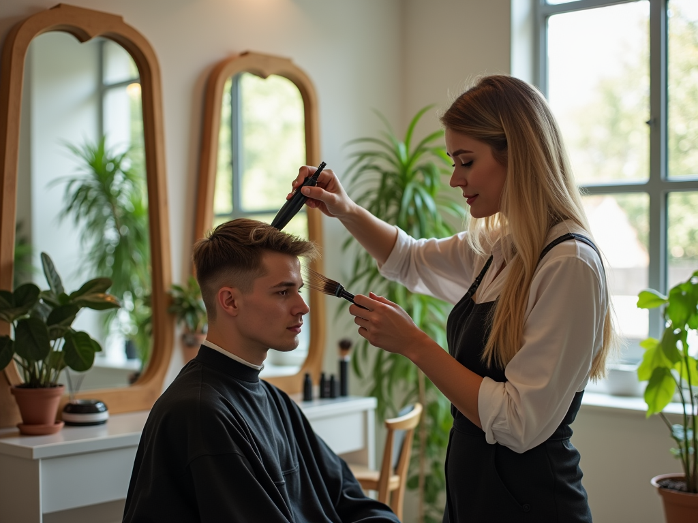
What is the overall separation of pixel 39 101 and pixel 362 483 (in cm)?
200

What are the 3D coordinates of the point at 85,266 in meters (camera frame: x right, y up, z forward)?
(-1.03, -0.02, 2.89)

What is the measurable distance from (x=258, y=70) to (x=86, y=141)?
2.85 ft

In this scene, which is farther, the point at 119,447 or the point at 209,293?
the point at 119,447

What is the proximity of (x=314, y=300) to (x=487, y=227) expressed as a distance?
1737 mm

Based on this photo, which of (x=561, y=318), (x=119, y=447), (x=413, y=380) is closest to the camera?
(x=561, y=318)

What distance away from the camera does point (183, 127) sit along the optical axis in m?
3.13

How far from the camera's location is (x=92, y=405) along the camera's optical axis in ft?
8.61

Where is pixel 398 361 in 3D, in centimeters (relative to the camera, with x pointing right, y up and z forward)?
(25, -50, 369)

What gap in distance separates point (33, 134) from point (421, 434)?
2241mm

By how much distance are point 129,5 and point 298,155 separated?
114 cm

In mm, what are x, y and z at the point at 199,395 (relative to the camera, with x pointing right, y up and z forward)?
(-358, -321, 1763)

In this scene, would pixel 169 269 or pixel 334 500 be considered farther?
pixel 169 269

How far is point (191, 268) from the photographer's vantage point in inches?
122

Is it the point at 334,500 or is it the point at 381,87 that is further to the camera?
the point at 381,87

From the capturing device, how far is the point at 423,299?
3.65 m

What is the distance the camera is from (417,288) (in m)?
2.38

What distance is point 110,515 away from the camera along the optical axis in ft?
8.72

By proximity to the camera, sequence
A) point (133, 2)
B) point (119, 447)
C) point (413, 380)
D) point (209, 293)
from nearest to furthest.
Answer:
point (209, 293) < point (119, 447) < point (133, 2) < point (413, 380)

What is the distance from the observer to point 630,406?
3.37 meters

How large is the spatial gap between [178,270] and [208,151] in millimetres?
526

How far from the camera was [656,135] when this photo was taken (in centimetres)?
360

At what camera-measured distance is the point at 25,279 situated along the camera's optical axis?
2662 millimetres
